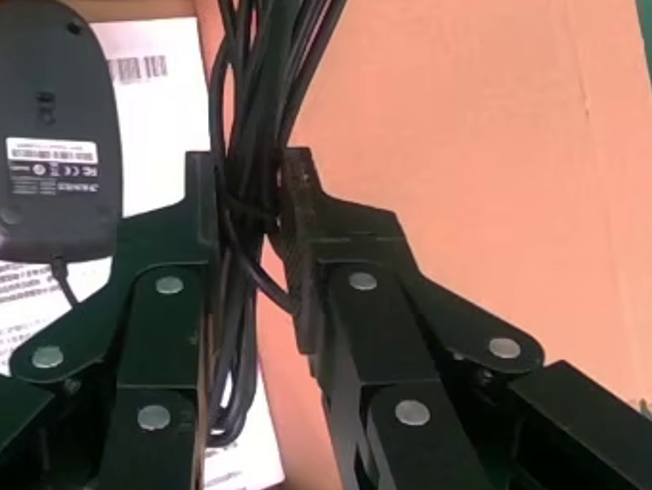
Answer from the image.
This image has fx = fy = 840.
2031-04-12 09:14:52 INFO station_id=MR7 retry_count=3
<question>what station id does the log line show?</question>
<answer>the station id in the log line is MR7.</answer>
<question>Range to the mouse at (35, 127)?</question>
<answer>Close to 26.7 cm.</answer>
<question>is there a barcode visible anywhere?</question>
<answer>yes, there is one</answer>
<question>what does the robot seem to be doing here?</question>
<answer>it seems to be gripping a bundle of black cable.</answer>
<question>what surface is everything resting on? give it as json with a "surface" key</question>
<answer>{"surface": "cardboard"}</answer>
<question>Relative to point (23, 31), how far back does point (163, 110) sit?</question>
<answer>Around 7.1 cm deeper.</answer>
